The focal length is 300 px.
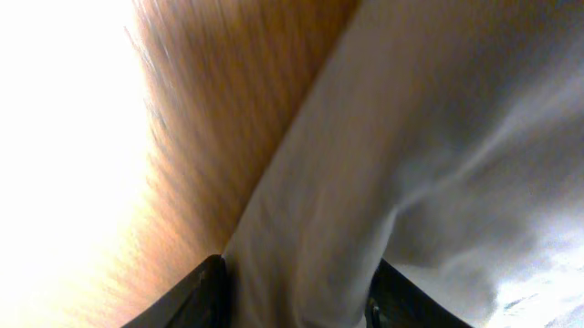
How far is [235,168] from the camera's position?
0.081 metres

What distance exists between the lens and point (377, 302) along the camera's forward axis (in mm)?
77

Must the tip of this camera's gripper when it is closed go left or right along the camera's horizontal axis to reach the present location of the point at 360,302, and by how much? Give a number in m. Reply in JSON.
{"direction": "right", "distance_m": 0.020}

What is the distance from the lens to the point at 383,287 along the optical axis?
74 mm

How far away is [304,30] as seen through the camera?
6.4 centimetres

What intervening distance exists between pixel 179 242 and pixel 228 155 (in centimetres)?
4.1

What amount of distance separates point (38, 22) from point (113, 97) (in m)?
0.017

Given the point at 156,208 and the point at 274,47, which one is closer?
the point at 274,47

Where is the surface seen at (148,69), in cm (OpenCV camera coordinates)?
(-3.1, -2.0, 6.3)

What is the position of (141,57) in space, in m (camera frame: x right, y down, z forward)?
(-0.032, -0.022, 0.061)

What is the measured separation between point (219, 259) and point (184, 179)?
28 mm

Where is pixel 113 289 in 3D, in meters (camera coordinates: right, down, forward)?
(-0.065, 0.045, 0.105)

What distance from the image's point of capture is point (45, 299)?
0.098 m

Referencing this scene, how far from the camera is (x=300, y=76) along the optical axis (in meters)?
0.070

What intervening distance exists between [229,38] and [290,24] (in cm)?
1.3

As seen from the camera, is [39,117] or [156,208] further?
[156,208]

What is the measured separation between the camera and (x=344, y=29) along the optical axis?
0.066 metres

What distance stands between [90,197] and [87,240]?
1.8cm

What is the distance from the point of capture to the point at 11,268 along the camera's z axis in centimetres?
8.6

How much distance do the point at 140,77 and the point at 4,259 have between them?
70mm

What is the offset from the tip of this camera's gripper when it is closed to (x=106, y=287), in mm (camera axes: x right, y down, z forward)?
(-65, 10, 8)

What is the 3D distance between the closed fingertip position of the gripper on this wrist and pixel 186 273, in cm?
4.2

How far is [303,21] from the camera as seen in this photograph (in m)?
0.063
